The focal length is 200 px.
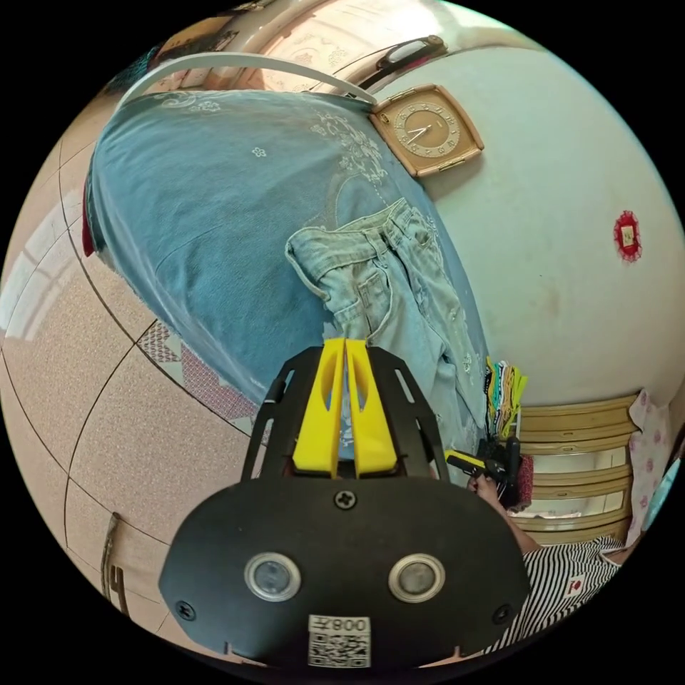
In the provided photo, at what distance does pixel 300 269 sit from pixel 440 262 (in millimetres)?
1021

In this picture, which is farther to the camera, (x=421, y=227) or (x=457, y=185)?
(x=457, y=185)

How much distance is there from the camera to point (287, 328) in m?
0.365

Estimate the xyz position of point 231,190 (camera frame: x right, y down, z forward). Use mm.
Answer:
(-225, -316, 287)

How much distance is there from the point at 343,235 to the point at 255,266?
265 mm

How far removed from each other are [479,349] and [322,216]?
1731 mm

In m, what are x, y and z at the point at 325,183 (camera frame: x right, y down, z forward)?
(-0.058, -0.490, 0.475)

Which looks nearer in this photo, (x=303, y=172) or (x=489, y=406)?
(x=303, y=172)

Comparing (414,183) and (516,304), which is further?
(516,304)

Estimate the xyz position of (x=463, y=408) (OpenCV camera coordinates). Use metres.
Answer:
(0.723, 0.362, 1.070)

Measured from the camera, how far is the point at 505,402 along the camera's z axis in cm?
141.4

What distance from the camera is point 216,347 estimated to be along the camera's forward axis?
31.9 centimetres

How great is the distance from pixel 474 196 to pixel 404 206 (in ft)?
2.824

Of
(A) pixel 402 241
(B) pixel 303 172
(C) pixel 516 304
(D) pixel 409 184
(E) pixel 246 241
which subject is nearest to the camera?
(E) pixel 246 241

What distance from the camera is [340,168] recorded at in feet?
1.751

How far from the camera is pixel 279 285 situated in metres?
0.356

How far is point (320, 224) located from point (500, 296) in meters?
1.827

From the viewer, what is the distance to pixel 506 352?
1834 millimetres

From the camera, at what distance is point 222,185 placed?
0.272 meters

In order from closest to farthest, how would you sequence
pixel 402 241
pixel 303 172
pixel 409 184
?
1. pixel 303 172
2. pixel 402 241
3. pixel 409 184

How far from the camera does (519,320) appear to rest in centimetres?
151.1

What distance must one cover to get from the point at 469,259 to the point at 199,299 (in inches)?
73.79

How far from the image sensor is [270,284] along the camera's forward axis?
1.128ft
